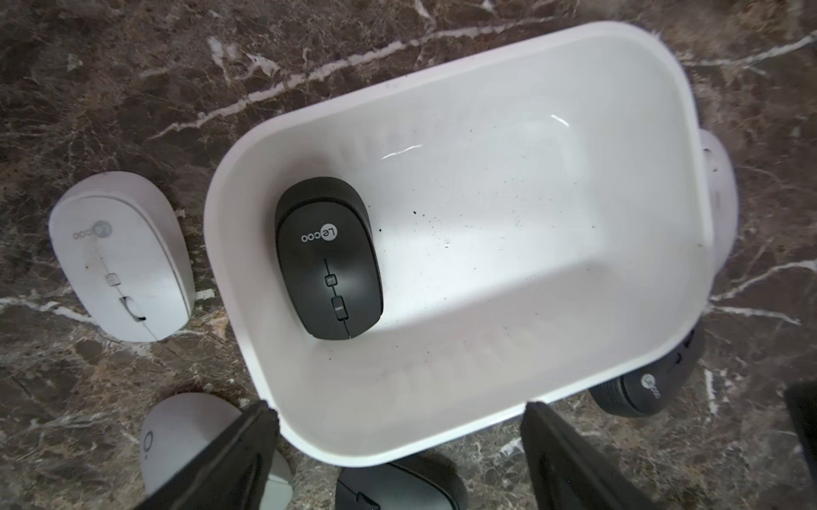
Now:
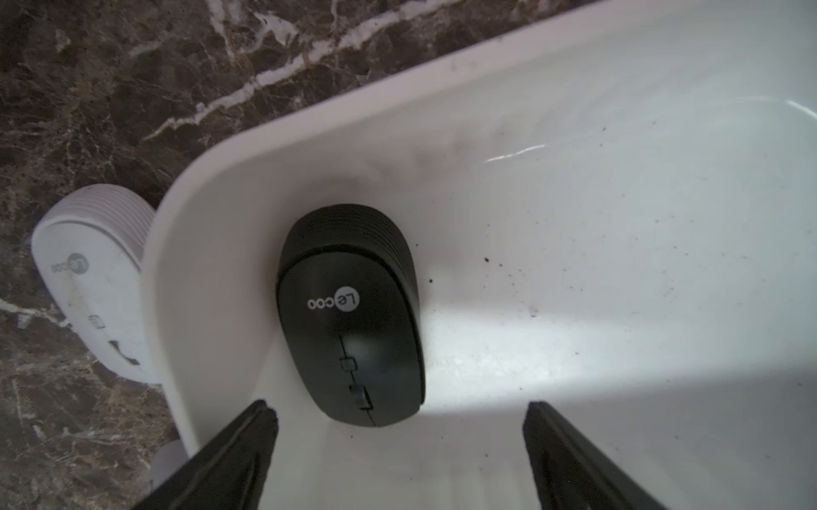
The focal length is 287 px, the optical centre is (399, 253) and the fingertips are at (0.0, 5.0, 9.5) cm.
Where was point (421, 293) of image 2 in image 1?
[375, 237]
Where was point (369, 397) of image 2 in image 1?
[345, 308]
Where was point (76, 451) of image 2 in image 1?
[45, 443]
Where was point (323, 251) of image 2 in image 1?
[310, 202]
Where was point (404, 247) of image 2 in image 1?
[362, 204]
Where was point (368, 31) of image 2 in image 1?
[328, 70]
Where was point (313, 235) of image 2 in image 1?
[302, 193]
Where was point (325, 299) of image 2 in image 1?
[314, 233]
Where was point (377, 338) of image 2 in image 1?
[350, 259]
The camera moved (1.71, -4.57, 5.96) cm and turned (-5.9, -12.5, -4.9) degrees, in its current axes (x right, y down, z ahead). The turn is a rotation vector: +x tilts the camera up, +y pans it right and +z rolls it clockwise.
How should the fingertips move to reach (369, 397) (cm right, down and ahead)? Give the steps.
Match in image 1: (345, 308)
Lens distortion: small
Without the rotation = (345, 308) rotated by (5.9, 12.5, 4.9) degrees = (405, 275)
Disparity in y = 275 - 397 = -122 px
Pixels from centre = 275 - 253 = 22 px
Depth = (focal length · move down - pixels from centre · move ahead) / disparity = (287 · (-4.57) - 22 · 5.96) / (-122) = (-1311.59 - 131.12) / (-122) = -1442.71 / (-122) = 11.8 cm
Right of the camera ≈ -1.3 cm
Down from the camera ≈ 5.6 cm
From the fingertips = (right, down, depth) - fingertips = (-1.3, 5.6, 11.8) - (0.0, 5.0, 9.5) = (-1.3, 0.6, 2.3) cm
Between the fingers? no
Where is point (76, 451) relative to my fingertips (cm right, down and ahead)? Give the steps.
Match in image 1: (45, 443)
Lens distortion: small
Without the rotation = (45, 443) rotated by (5.9, 12.5, 4.9) degrees = (173, 351)
Disparity in y = 351 - 451 = -100 px
Pixels from centre = 351 - 253 = 98 px
Depth = (focal length · move down - pixels from centre · move ahead) / disparity = (287 · (-4.57) - 98 · 5.96) / (-100) = (-1311.59 - 584.08) / (-100) = -1895.67 / (-100) = 19.0 cm
Right of the camera ≈ -21.5 cm
Down from the camera ≈ 12.4 cm
From the fingertips = (right, down, depth) - fingertips = (-21.5, 12.4, 19.0) - (0.0, 5.0, 9.5) = (-21.5, 7.4, 9.5) cm
Between the fingers? no
